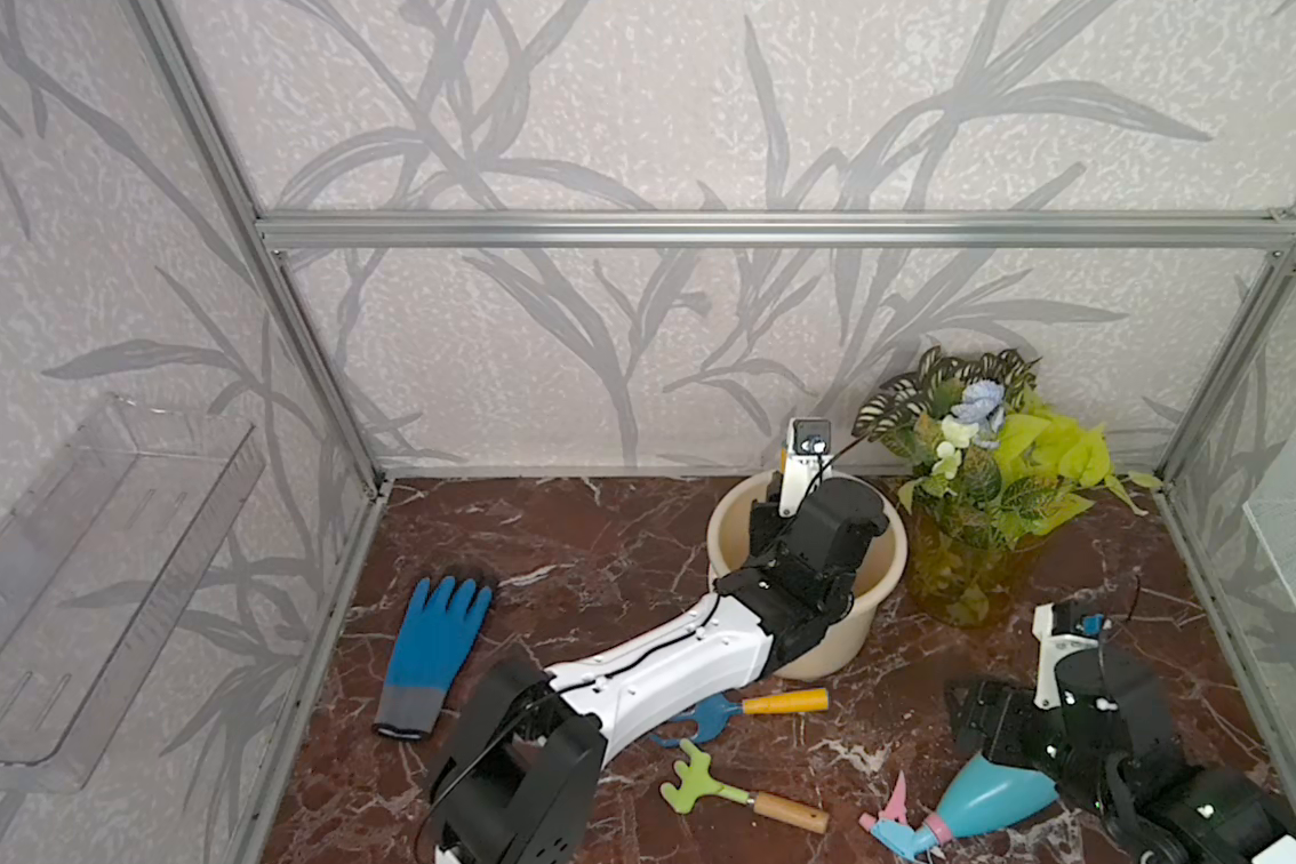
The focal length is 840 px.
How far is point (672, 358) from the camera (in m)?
1.129
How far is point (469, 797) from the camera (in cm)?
53.1
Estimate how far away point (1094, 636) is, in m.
0.685
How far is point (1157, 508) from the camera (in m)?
1.210
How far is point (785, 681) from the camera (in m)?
1.011
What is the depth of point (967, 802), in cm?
87.6
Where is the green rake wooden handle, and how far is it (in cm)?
(696, 780), 92.9 cm
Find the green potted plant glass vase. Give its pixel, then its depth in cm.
(993, 470), 93.8 cm
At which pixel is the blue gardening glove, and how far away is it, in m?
(436, 633), 1.045 m
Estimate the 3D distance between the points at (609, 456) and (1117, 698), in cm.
85.5
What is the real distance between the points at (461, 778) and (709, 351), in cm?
72.8
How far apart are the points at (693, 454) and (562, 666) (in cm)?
73.9
